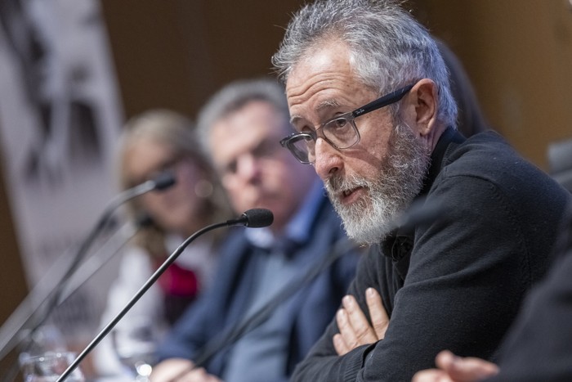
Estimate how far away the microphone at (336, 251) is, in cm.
416.9
